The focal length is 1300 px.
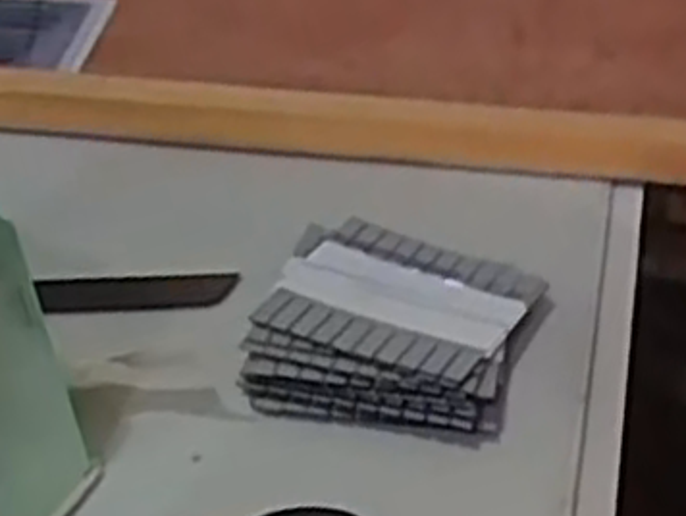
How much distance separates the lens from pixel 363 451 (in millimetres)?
417

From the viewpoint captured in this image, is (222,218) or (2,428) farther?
(222,218)

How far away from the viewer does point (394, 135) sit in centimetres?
52.9

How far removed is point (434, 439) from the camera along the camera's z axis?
418 mm

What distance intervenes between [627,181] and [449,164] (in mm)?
72

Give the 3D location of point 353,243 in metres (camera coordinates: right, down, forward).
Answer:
(0.004, -0.005, 0.482)

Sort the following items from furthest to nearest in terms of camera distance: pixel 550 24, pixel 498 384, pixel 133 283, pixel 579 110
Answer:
pixel 550 24
pixel 579 110
pixel 133 283
pixel 498 384

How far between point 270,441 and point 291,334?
0.037m

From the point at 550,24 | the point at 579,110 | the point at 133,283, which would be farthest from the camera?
the point at 550,24

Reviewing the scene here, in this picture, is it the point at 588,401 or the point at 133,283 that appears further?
the point at 133,283

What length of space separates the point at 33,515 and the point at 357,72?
0.883ft

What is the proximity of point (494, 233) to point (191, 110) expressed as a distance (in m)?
0.140

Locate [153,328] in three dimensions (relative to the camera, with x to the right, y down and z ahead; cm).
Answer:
(-6.7, 2.5, 46.1)

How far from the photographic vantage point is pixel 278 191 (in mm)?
558

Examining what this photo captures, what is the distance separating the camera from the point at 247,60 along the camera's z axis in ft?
1.948

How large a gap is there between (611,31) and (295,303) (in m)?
0.262

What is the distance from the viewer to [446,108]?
0.535m

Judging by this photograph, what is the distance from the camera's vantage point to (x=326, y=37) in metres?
0.609

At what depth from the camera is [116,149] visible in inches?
21.91

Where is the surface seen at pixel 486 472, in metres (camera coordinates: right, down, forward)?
(0.045, 0.068, 0.411)

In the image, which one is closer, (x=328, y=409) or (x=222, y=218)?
(x=328, y=409)

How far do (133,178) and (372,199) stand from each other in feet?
0.339

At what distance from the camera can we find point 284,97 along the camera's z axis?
1.791 feet
